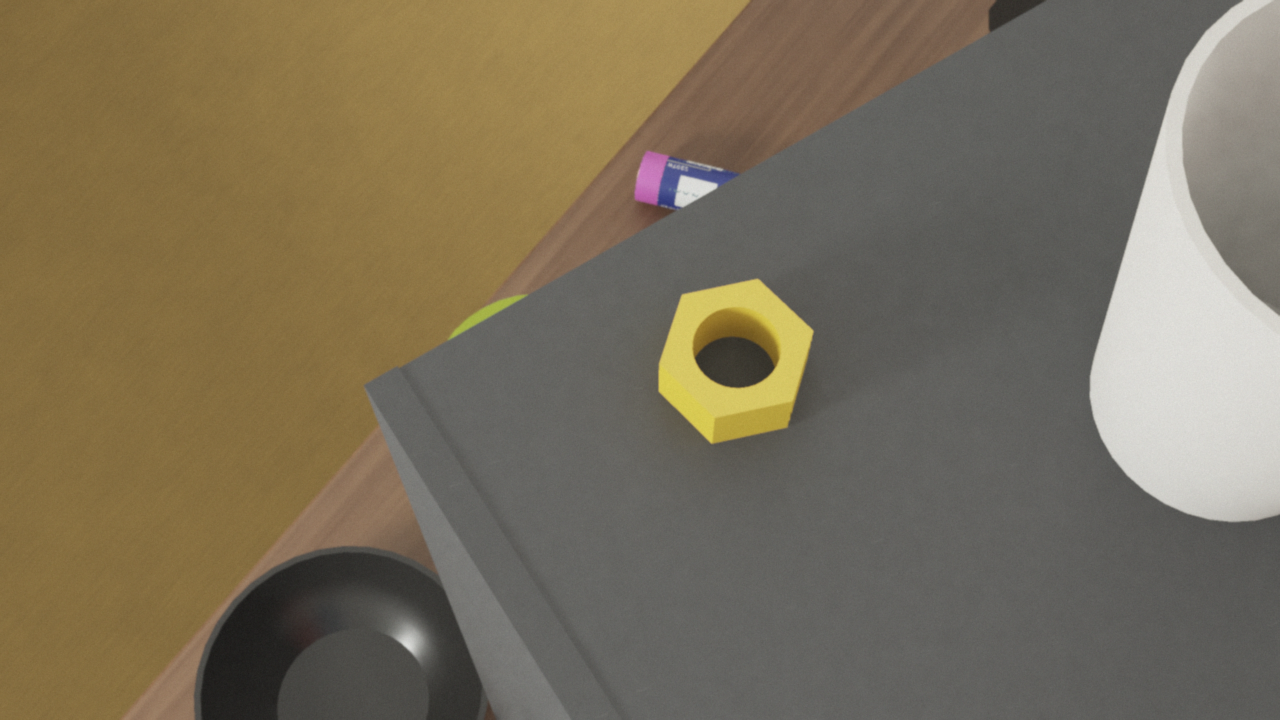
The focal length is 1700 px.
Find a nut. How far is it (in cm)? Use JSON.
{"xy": [742, 320], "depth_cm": 40.6}
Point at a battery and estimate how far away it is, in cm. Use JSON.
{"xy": [676, 180], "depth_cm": 86.6}
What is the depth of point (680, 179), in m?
0.866
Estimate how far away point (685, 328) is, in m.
0.398
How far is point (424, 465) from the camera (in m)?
0.402
